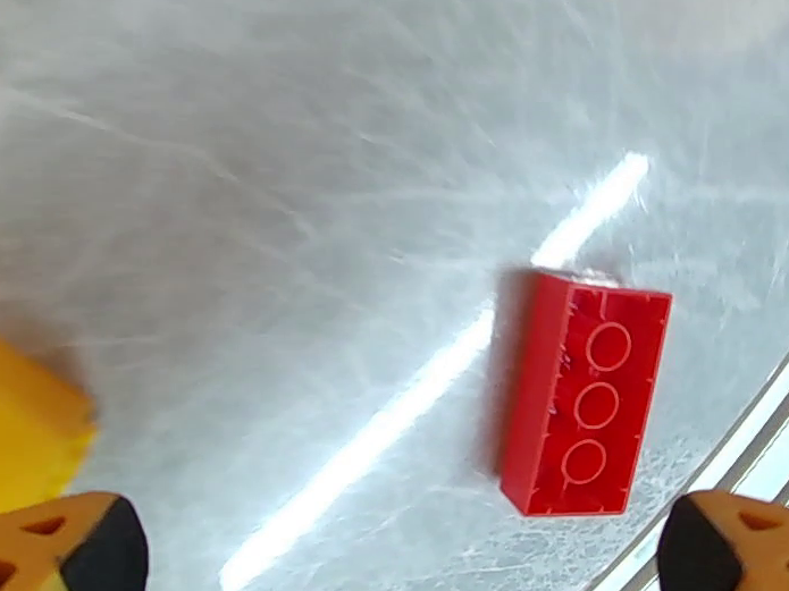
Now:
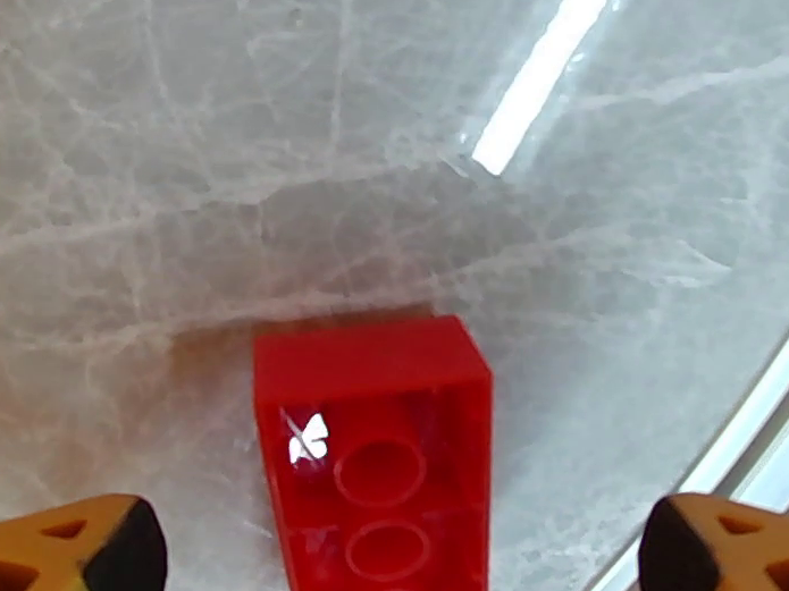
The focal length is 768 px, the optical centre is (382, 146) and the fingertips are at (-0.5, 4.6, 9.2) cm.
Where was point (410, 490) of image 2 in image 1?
[620, 362]
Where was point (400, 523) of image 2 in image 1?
[608, 385]
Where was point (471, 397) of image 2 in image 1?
[662, 309]
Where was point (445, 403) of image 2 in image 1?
[649, 308]
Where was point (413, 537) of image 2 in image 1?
[612, 397]
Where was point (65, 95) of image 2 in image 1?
[470, 118]
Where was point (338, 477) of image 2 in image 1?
[588, 346]
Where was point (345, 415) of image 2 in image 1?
[599, 307]
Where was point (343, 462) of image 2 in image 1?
[593, 336]
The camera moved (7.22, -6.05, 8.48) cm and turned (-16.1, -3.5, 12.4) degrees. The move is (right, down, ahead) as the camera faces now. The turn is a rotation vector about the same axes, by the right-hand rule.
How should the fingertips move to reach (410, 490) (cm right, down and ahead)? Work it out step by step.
Same point in image 1: (620, 362)
Lens distortion: small
With the camera's turn undone = (620, 362) rotated by (16.1, 3.5, -12.4) degrees = (682, 84)
Shift in y = 84 - 490 = -406 px
Pixels from centre = 84 - 146 = -62 px
Depth = (focal length × move down - pixels from centre × move ahead) / shift = (768 × (-6.05) - (-62) × 8.48) / (-406) = (-4646.4 - (-525.76)) / (-406) = -4120.64 / (-406) = 10.1 cm
Right of the camera ≈ 0.4 cm
Down from the camera ≈ 4.9 cm
From the fingertips = (right, down, depth) - fingertips = (0.4, 4.9, 10.1) - (-0.5, 4.6, 9.2) = (0.9, 0.3, 0.9) cm
Is that point where the fingertips would close? maybe
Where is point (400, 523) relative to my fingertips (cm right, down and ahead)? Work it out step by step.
Same point in image 1: (608, 385)
Lens distortion: small
With the camera's turn undone = (608, 385) rotated by (16.1, 3.5, -12.4) degrees = (673, 109)
Shift in y = 109 - 523 = -414 px
Pixels from centre = 109 - 146 = -37 px
Depth = (focal length × move down - pixels from centre × move ahead) / shift = (768 × (-6.05) - (-37) × 8.48) / (-414) = (-4646.4 - (-313.76)) / (-414) = -4332.64 / (-414) = 10.5 cm
Right of the camera ≈ 0.3 cm
Down from the camera ≈ 5.7 cm
From the fingertips = (right, down, depth) - fingertips = (0.3, 5.7, 10.5) - (-0.5, 4.6, 9.2) = (0.8, 1.1, 1.3) cm
Is that point where the fingertips would close? maybe
